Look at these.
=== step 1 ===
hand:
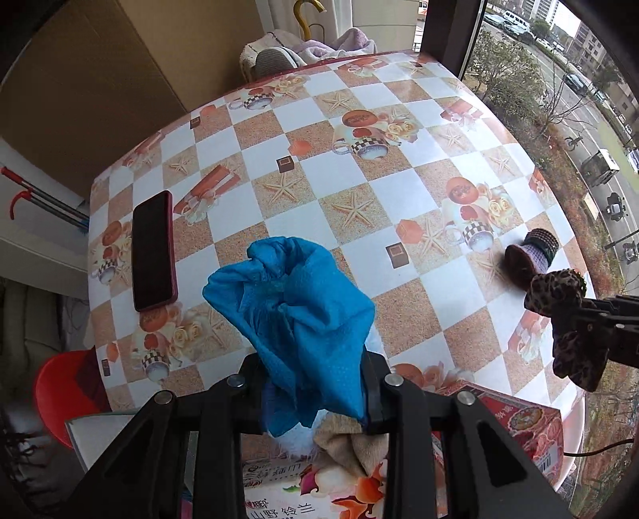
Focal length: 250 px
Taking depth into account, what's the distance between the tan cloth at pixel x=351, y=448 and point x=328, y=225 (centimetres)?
About 21.9 centimetres
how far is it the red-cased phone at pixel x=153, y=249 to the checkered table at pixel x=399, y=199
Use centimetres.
About 31.4 centimetres
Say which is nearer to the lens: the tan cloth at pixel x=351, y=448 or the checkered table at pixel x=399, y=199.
The tan cloth
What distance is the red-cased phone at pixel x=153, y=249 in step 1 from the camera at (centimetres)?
About 27.1 centimetres
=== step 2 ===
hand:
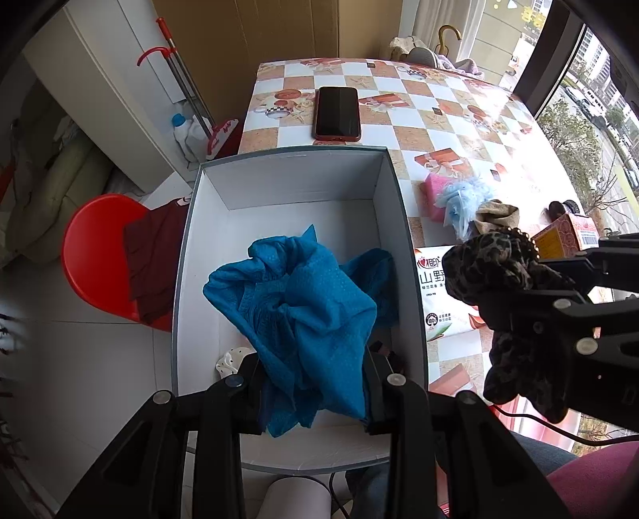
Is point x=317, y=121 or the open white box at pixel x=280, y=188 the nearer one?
The open white box at pixel x=280, y=188
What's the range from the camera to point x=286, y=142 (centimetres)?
About 35.5 centimetres
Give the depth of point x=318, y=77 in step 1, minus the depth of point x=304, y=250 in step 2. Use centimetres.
23.6 centimetres
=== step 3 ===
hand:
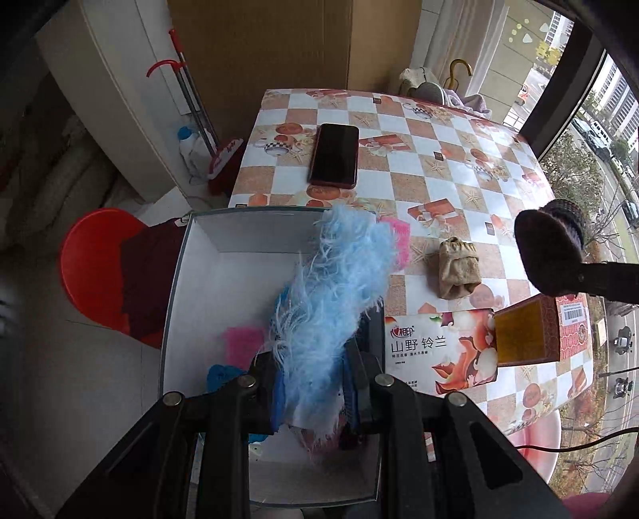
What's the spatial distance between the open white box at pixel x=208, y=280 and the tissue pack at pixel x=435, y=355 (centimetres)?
About 28.7 centimetres
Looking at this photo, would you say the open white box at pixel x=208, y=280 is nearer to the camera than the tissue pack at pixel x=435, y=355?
No
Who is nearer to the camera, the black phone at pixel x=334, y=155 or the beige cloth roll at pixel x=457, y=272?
The beige cloth roll
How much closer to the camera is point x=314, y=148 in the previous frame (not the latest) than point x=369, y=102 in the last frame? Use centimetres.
23.0 centimetres
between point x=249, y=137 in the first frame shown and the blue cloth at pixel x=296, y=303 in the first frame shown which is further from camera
Point x=249, y=137 in the first frame shown
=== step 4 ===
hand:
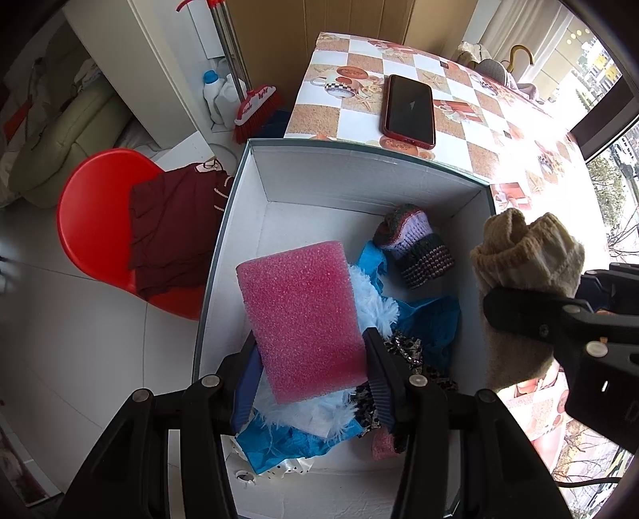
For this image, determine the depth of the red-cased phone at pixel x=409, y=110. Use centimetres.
About 28.1 centimetres
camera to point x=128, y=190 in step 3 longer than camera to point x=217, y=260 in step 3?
Yes
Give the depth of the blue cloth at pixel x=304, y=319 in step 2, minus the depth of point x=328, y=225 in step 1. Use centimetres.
-18.7 centimetres
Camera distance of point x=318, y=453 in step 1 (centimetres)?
About 17.1 centimetres
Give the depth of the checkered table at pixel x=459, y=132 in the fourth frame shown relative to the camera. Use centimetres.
About 28.6 centimetres
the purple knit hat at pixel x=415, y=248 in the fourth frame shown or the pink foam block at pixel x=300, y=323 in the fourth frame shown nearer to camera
The pink foam block
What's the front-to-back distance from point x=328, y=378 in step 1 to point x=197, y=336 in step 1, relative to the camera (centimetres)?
About 17.8 centimetres
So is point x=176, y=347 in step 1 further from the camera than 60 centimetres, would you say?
No
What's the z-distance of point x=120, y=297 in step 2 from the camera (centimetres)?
About 50.7 centimetres
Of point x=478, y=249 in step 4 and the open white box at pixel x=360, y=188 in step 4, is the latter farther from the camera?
Yes
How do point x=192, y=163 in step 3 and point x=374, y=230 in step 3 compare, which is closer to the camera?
Point x=374, y=230 in step 3
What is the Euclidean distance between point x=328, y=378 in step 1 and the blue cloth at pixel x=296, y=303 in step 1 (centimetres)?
About 2.8 centimetres
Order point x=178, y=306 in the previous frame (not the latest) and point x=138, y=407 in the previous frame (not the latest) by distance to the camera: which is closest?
Point x=178, y=306 in the previous frame (not the latest)
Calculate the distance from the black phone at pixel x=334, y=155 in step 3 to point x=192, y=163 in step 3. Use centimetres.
About 89.3 centimetres
